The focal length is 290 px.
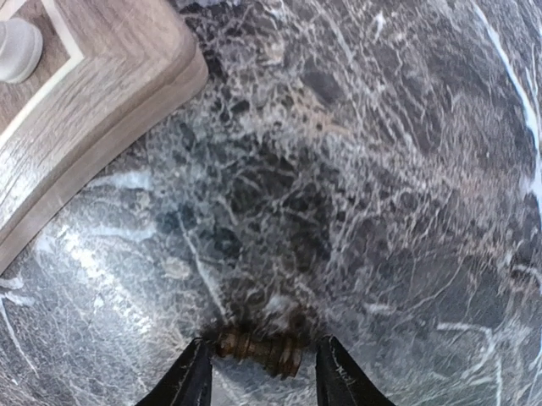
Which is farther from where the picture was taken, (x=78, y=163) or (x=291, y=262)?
(x=291, y=262)

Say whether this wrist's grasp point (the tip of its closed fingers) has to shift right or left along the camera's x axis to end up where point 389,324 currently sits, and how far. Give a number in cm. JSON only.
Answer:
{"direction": "right", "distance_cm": 4.8}

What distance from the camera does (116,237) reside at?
0.286 feet

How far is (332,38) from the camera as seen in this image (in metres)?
0.080

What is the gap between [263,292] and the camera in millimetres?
92

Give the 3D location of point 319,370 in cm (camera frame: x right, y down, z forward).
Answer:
(2.1, 6.2, 9.4)

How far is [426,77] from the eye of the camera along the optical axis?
3.28 inches

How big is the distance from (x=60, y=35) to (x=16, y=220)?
0.167ft

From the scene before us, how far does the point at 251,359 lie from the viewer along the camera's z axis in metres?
0.096

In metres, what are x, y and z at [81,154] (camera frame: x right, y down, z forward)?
(-0.044, -0.012, 0.060)

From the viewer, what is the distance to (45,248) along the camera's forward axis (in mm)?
86

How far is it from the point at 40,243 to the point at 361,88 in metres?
0.125

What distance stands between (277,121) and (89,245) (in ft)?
0.246

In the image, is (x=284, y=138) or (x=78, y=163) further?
(x=284, y=138)

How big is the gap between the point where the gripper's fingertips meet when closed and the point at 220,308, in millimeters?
22

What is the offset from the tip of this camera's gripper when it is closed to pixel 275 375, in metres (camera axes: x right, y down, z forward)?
(0.004, 0.014, 0.004)

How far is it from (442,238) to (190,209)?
89 millimetres

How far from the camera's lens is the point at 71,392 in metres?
0.098

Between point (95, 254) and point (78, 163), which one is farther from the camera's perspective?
point (95, 254)

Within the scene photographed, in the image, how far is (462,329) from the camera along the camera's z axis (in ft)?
0.333

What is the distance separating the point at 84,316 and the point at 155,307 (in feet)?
0.106

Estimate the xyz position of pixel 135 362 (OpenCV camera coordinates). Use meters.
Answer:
(-0.051, 0.063, 0.095)

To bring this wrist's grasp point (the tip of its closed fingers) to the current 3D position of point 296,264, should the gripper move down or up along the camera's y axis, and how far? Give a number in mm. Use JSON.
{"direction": "up", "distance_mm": 32}

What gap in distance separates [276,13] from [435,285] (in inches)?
4.43

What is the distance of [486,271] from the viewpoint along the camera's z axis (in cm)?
9.7
